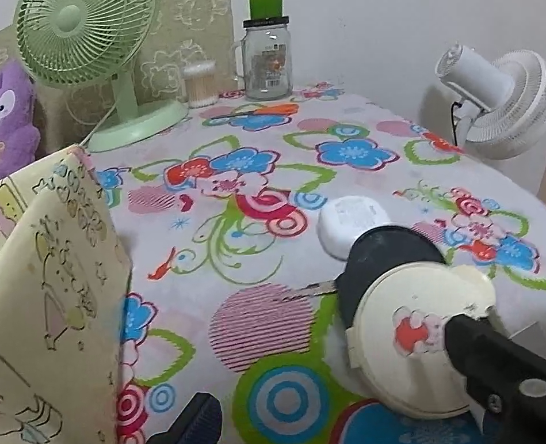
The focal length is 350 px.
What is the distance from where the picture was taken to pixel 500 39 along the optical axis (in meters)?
0.728

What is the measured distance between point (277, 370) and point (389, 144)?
0.288 metres

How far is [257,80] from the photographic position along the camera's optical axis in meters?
0.540

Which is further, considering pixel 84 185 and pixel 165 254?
pixel 165 254

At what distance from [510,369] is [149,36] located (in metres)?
0.699

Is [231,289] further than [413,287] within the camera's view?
Yes

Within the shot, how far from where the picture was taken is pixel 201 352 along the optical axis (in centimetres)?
17.2

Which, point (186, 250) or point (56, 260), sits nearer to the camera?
point (56, 260)

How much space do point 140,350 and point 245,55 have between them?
0.487m

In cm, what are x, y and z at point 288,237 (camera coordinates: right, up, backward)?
(1.1, -1.1, -24.2)

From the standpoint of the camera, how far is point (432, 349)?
0.131 m

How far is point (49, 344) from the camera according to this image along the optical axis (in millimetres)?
105

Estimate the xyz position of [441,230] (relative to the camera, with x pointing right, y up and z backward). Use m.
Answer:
(0.117, -0.003, -0.229)

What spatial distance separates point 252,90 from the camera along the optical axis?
551 mm

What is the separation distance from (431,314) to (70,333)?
156 mm

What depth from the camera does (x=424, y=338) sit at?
0.134 m

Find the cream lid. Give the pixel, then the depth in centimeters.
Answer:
(420, 340), 13.4 centimeters

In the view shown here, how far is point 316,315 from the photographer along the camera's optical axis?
18.2 cm
